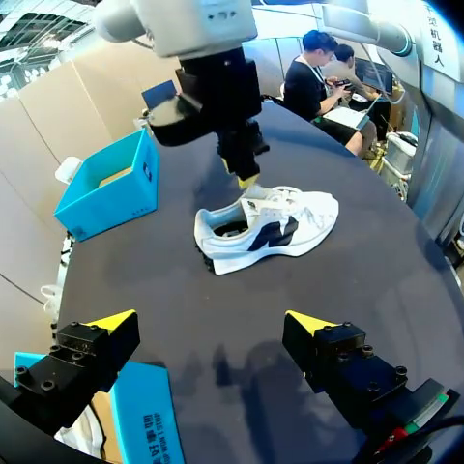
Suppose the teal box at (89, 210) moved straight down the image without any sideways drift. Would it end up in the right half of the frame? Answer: No
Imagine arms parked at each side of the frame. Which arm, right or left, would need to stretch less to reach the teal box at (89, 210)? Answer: Left
